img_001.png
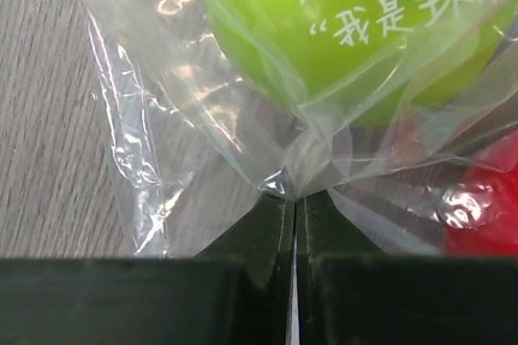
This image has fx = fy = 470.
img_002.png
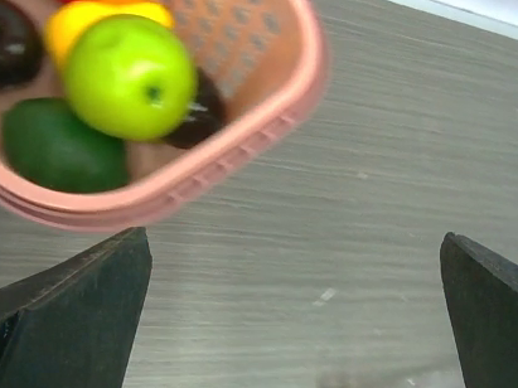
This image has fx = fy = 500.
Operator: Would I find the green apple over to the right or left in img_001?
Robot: right
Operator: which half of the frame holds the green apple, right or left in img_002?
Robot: left
